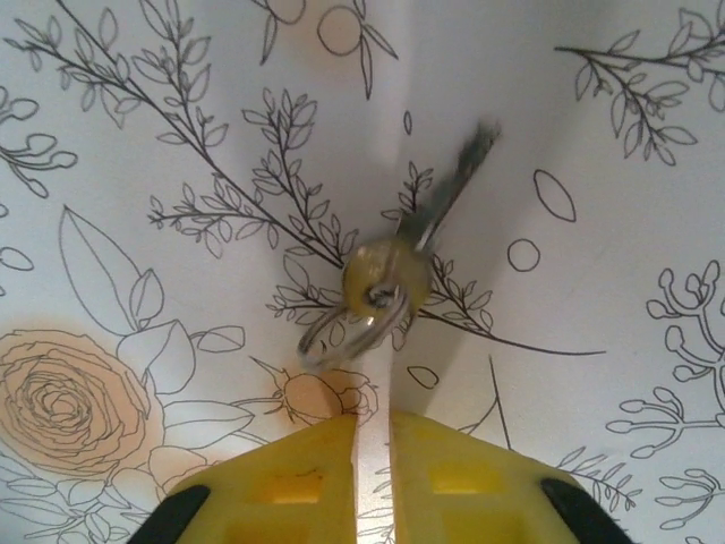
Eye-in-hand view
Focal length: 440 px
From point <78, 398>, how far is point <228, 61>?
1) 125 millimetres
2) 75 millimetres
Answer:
2)
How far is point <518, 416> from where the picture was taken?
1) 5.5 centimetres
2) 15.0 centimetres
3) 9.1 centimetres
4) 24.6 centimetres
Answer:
3)
